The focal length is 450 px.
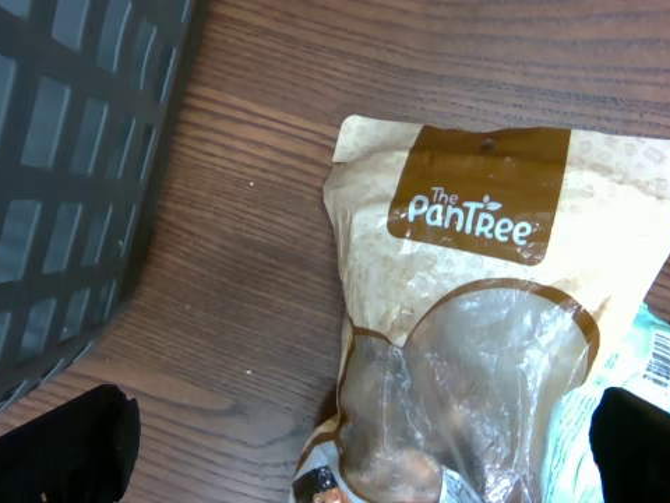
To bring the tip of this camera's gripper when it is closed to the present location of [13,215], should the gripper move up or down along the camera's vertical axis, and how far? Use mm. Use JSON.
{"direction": "up", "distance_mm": 44}

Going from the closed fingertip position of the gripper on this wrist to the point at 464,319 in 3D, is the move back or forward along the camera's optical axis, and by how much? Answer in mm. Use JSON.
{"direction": "forward", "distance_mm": 99}

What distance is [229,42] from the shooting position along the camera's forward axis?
250mm

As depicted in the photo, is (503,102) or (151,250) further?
(151,250)

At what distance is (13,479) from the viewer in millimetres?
65

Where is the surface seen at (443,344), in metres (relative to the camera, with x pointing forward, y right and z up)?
(0.192, 0.046, -0.040)

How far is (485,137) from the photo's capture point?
215 mm

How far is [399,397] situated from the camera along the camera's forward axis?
0.20 meters

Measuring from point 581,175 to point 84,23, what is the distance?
0.619 ft

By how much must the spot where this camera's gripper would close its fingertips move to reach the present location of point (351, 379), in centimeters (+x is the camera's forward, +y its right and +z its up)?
(11.6, 0.5, -2.6)

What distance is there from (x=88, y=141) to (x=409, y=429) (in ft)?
0.55

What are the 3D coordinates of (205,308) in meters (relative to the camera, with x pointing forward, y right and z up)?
(0.260, -0.073, -0.032)

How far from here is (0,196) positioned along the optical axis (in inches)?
4.89

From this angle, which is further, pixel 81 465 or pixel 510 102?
pixel 510 102

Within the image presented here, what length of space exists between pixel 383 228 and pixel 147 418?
18.0 cm

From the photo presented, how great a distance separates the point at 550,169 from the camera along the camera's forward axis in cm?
19.1

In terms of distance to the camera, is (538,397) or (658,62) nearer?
(538,397)

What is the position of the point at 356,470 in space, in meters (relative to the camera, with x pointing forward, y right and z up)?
(0.216, 0.010, -0.105)

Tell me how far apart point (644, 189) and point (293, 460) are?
0.22 m

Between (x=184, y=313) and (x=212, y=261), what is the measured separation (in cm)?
3.4

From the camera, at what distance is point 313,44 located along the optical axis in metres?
0.24

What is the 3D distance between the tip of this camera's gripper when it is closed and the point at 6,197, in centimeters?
10.9

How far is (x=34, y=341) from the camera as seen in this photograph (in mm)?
162

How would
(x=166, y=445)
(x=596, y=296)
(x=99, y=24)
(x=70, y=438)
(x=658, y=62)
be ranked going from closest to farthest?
(x=70, y=438), (x=99, y=24), (x=596, y=296), (x=658, y=62), (x=166, y=445)

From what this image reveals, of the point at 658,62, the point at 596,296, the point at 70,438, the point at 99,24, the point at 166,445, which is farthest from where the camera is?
the point at 166,445

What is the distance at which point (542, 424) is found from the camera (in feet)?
0.60

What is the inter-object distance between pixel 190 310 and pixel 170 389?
4.8cm
